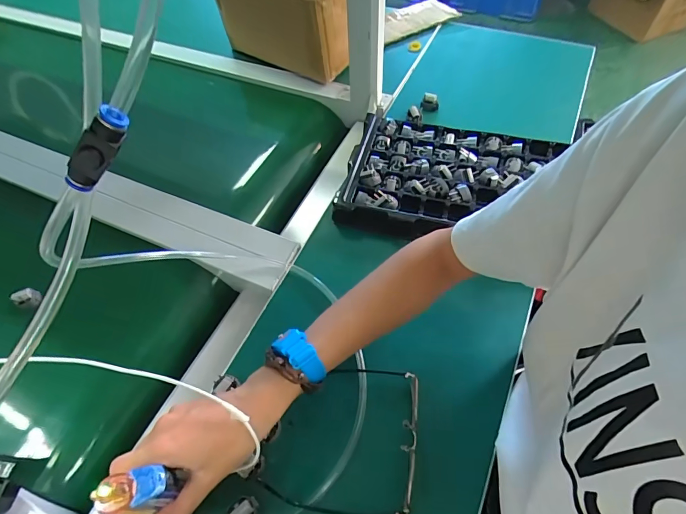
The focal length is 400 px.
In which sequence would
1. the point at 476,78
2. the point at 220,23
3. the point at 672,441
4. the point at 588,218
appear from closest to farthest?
1. the point at 672,441
2. the point at 588,218
3. the point at 220,23
4. the point at 476,78

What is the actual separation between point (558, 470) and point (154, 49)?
96.6 cm

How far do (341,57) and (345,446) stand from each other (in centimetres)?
61.5

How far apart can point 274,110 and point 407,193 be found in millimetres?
372

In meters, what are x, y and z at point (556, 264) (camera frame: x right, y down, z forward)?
(0.158, 0.006, 0.295)

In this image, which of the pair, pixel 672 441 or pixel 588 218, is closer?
pixel 672 441

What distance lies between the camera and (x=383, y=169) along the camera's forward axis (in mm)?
577

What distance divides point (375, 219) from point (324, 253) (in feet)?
0.267

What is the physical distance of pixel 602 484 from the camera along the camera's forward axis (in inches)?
9.20

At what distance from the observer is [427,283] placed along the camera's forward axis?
1.263ft

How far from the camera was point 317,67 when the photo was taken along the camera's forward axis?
74.6 centimetres

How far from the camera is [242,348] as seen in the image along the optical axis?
46.3cm

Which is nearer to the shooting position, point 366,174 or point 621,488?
point 621,488

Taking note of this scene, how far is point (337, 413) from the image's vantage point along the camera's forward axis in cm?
42.2

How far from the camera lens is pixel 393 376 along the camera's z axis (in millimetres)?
435

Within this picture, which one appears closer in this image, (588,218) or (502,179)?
(588,218)

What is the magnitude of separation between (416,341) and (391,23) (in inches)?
25.76

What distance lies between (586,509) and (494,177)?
0.404 meters

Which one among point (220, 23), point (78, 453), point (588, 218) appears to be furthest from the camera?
point (220, 23)

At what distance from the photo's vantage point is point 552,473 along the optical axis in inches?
10.85

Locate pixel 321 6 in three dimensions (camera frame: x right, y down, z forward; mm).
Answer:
(-32, -383, 607)

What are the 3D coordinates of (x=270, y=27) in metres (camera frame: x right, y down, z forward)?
(-0.128, -0.406, 0.704)

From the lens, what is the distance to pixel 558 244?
0.932 ft
